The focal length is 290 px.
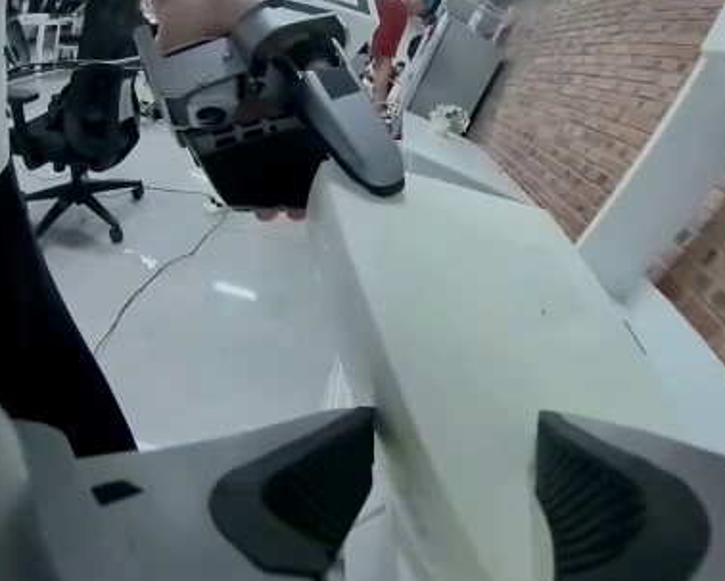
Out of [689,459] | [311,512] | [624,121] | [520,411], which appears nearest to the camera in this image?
[689,459]

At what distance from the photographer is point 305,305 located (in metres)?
1.278

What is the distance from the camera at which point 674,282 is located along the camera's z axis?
41.8cm

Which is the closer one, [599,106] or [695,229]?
[695,229]

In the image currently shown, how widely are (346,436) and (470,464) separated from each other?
4.1 centimetres

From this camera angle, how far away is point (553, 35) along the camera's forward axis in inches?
43.74

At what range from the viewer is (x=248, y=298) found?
47.92 inches

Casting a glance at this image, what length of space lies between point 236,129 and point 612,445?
256mm

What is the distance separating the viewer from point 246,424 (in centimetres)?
87.0

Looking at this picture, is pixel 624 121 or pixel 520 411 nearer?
pixel 520 411

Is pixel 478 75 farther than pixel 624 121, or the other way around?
pixel 478 75

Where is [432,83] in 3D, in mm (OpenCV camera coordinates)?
(454, -1601, 1885)

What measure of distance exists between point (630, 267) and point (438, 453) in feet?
2.197

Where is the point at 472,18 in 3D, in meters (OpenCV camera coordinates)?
(0.682, -2.063, 1.550)

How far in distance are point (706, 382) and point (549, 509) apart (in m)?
0.569

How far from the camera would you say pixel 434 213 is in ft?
0.504

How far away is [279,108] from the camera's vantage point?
18.4cm

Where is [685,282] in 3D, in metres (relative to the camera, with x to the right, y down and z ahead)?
(0.704, -0.004, 0.388)

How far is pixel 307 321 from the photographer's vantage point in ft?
4.017

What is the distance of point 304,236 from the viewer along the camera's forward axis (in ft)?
5.295

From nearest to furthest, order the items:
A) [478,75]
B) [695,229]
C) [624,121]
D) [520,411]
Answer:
[520,411]
[695,229]
[624,121]
[478,75]

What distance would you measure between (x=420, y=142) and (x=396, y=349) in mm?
1135

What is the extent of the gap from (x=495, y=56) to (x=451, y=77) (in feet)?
1.286
